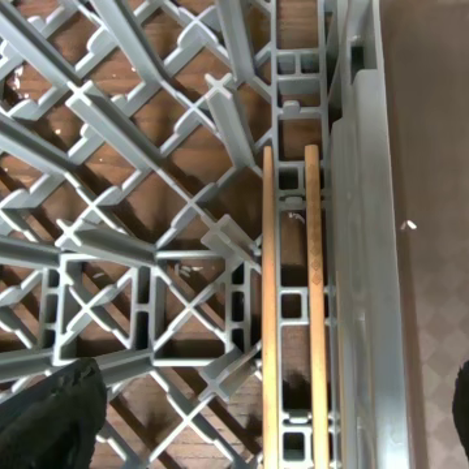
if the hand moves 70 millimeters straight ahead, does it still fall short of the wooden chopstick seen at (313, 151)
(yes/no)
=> yes
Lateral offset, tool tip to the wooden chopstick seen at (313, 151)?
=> It's 21 millimeters right.
